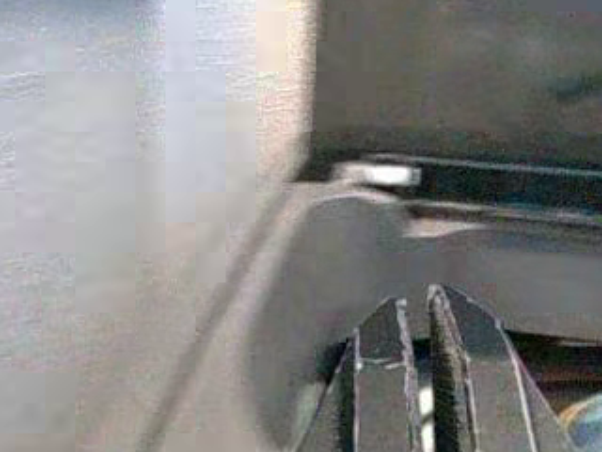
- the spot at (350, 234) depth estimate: 42.6 cm
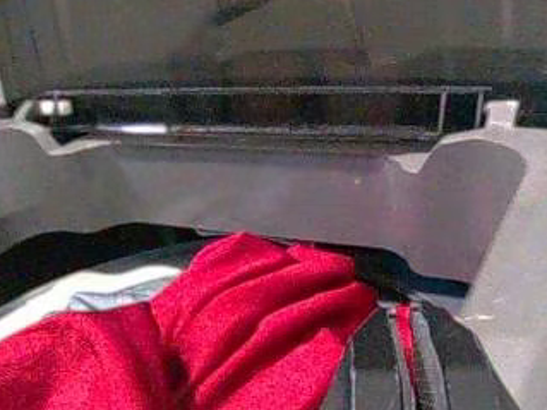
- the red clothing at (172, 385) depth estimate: 29.3 cm
